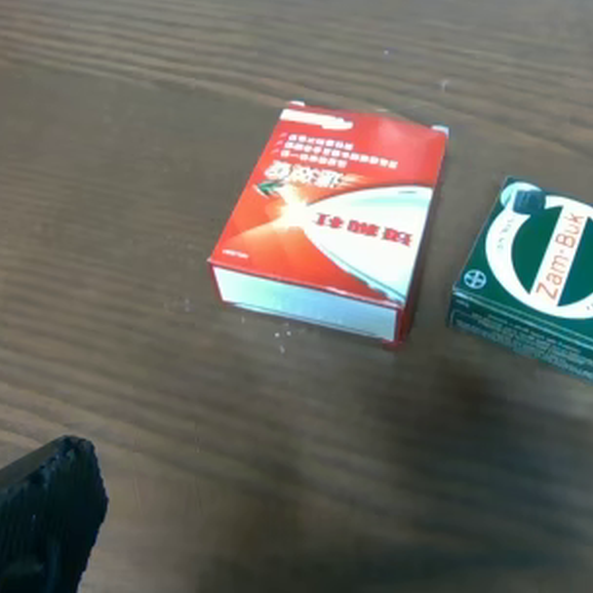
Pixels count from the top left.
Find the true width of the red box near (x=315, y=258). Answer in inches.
The red box near (x=315, y=258): about 2.7 inches.

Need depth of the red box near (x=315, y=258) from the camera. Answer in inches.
Around 8.8 inches.

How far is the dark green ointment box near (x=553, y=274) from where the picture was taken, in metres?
I'd say 0.227 metres.

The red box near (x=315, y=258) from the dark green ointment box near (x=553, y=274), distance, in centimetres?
8.5 centimetres

